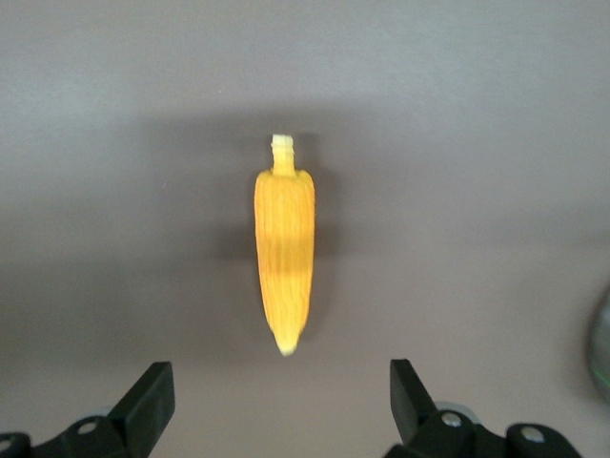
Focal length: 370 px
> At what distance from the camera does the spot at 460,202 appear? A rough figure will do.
0.32 m
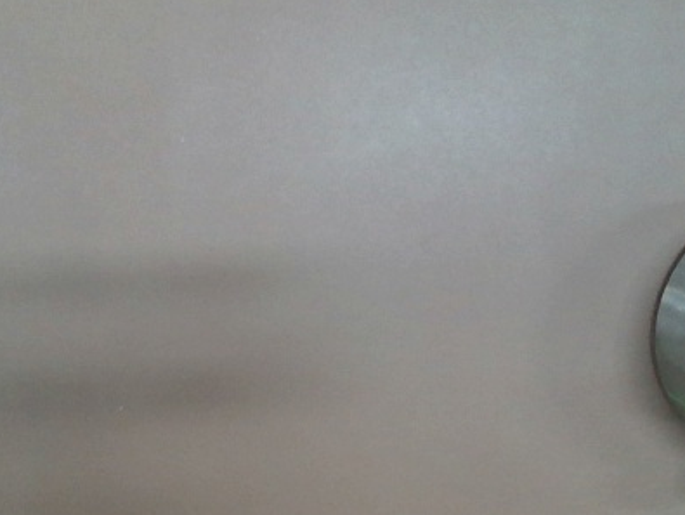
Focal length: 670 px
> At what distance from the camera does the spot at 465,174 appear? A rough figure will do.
0.57 m
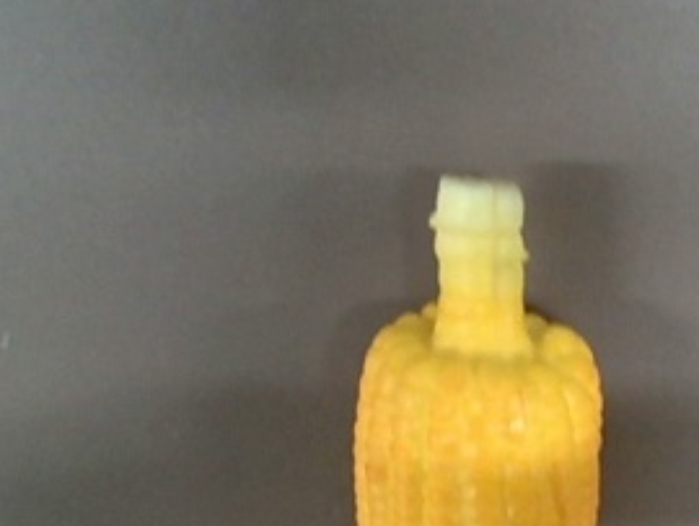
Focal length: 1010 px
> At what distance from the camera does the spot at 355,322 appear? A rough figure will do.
0.23 m
